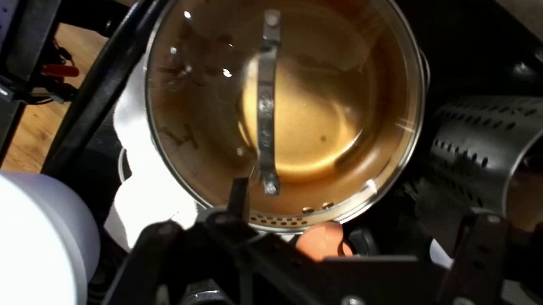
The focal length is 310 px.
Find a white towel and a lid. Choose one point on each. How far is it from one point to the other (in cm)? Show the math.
White towel: at (153, 200), depth: about 36.5 cm
Lid: at (348, 89), depth: about 35.1 cm
Difference in the image plane: about 25.8 cm
Depth difference = 36.5 - 35.1 = 1.4 cm
Straight-line distance = sqrt(difference in the image plane^2 + depth difference^2) = sqrt(25.8^2 + 1.4^2) = 25.8 cm
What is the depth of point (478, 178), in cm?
24.0
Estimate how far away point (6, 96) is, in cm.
41.6
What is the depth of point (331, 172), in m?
0.363
